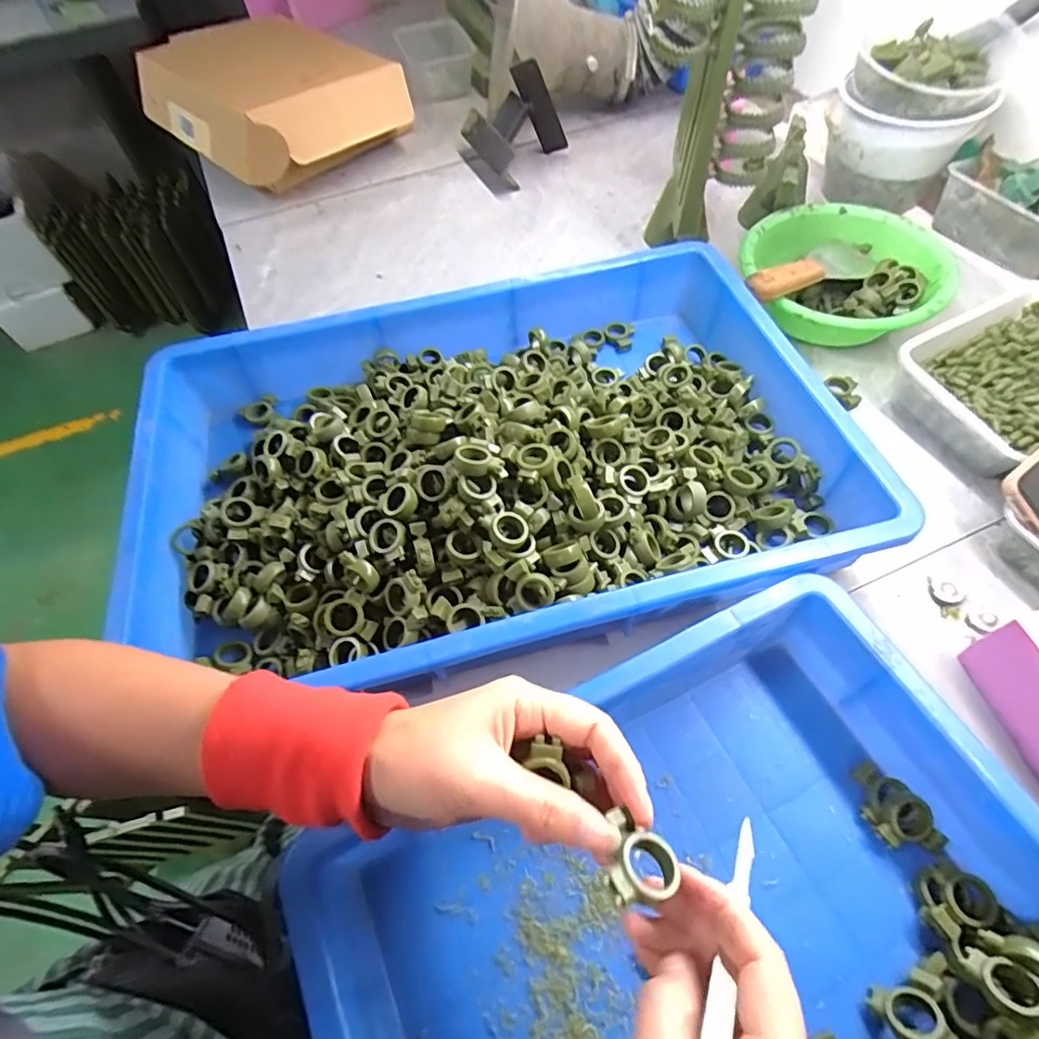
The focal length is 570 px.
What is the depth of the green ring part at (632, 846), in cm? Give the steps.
Edge pixels: (621, 808), (621, 907)
Physical size ≈ 4.2 cm
Apparent size = 907 - 808 = 99 px
Depth = focal length × physical size / apparent size = 570 × 4.2 / 99 = 24.2 cm
